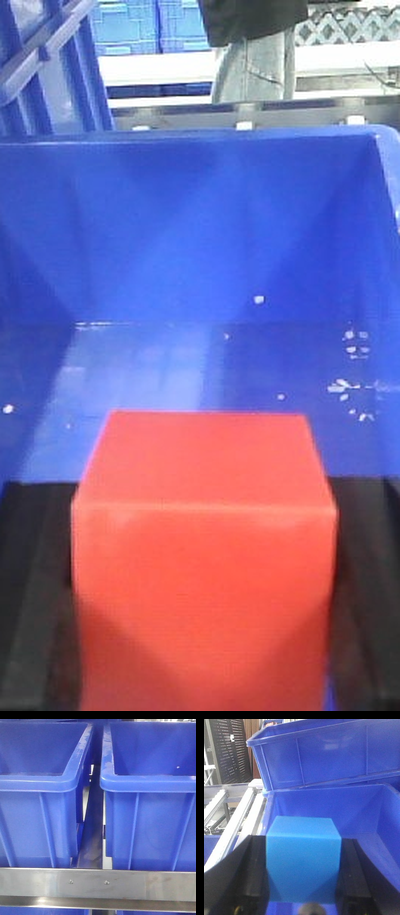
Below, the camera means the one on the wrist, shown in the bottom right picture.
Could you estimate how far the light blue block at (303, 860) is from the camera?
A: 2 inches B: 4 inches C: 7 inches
B
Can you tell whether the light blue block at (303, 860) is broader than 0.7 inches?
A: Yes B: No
A
